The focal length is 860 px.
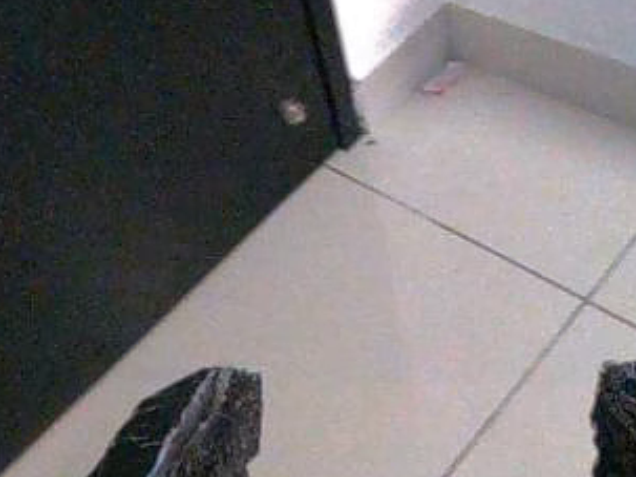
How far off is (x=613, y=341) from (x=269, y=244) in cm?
43.9

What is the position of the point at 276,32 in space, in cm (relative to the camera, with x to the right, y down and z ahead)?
(-4.8, -23.4, 97.8)

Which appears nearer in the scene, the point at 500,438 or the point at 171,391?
the point at 171,391

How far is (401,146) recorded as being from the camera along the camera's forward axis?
1167mm

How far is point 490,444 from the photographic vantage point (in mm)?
873

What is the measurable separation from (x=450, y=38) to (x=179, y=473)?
119.4 centimetres

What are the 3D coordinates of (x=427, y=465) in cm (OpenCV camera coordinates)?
(11.3, 23.5, 87.4)

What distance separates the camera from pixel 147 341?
3.416 feet

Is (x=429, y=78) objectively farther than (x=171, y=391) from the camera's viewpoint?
Yes

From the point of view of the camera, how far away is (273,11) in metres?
0.96

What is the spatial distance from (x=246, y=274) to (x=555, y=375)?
0.40 meters

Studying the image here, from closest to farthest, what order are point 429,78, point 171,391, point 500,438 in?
point 171,391 → point 500,438 → point 429,78

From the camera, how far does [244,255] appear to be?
1099mm

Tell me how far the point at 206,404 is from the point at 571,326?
0.90 m

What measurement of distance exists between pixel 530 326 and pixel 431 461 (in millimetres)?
194

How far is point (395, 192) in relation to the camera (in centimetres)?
111.5

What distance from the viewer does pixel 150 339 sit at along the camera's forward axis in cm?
104.3

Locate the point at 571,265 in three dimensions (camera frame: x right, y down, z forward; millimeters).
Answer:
(296, 30, 987)

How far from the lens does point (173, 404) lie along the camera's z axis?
0.312 feet

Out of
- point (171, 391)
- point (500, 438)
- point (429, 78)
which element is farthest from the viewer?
point (429, 78)

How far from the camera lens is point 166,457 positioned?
8.4 cm

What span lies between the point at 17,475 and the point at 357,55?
2.177 feet
